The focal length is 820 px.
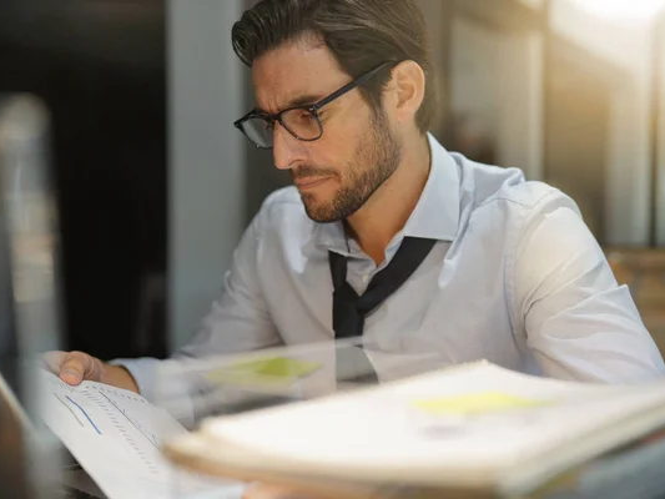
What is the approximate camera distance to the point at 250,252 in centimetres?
129

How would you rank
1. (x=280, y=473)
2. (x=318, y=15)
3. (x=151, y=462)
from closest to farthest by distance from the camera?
(x=280, y=473), (x=151, y=462), (x=318, y=15)

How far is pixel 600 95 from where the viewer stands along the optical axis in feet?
4.16

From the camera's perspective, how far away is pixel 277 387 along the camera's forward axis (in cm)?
97

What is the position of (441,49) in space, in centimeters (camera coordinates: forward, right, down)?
(114, 15, -28)

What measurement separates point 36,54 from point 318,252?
48 centimetres

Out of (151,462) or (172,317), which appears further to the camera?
(172,317)

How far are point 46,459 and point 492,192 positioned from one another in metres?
0.76

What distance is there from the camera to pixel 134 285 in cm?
118

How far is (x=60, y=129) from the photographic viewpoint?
3.36 feet

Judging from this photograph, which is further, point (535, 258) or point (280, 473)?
point (535, 258)

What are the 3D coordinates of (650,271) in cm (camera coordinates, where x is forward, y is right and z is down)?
(123, 48, 3)

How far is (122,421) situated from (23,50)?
467 mm

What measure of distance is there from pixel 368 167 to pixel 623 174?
424 mm

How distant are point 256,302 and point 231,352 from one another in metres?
0.13

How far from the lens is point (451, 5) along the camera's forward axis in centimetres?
116

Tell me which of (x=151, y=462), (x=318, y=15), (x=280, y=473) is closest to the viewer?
(x=280, y=473)

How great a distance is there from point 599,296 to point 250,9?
58cm

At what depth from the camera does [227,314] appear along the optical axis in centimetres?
126

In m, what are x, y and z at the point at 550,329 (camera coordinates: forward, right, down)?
(1.04, 0.28, 0.10)

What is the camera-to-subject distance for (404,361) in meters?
1.06

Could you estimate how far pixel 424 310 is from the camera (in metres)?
1.11
